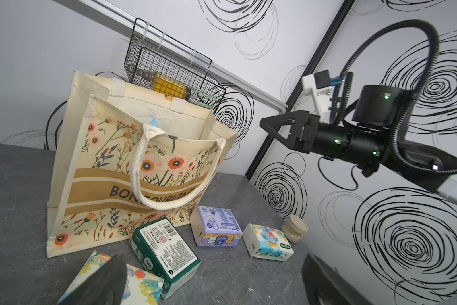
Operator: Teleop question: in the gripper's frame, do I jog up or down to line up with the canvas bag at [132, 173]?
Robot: down
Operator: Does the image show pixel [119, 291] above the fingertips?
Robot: no
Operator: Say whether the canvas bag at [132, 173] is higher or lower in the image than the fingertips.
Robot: higher
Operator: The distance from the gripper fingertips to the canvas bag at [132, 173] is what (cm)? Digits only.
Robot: 25.1
